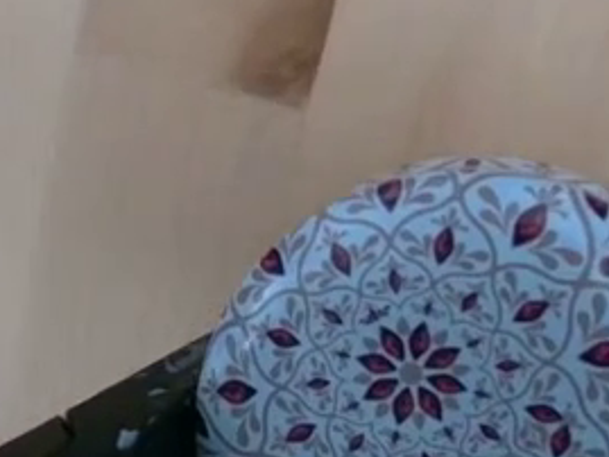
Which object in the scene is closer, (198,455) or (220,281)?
(198,455)

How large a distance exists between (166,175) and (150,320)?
30mm

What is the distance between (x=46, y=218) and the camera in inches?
6.18

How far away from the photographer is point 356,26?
132mm

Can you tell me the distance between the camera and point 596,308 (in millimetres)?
71

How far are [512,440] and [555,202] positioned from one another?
26mm

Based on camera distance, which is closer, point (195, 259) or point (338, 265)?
point (338, 265)

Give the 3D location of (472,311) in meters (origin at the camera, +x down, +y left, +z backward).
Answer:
(0.009, -0.018, -0.075)

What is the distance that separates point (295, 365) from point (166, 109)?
3.14 inches

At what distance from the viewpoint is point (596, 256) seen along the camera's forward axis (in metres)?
0.071

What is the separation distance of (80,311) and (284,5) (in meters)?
0.075

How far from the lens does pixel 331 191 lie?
0.137 metres

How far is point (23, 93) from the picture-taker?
15.6 centimetres

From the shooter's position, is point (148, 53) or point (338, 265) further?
point (148, 53)

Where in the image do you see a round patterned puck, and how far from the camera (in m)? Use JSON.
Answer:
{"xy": [490, 392], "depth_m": 0.075}

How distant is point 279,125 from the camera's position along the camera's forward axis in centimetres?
13.9

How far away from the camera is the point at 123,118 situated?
0.149m

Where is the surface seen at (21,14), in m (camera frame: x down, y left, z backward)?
(-0.043, 0.056, -0.154)
